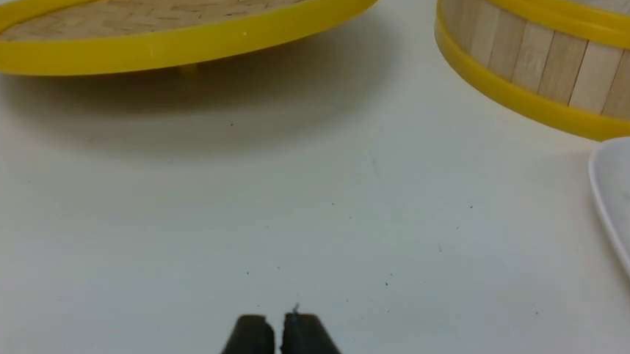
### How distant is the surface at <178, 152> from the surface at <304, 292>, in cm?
12.6 centimeters

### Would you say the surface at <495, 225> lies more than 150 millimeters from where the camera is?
yes

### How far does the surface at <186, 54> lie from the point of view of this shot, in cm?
31.5 centimeters

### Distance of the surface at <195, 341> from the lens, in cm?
27.7 centimeters

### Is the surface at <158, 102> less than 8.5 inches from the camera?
no

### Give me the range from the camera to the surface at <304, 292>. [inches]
11.9 inches

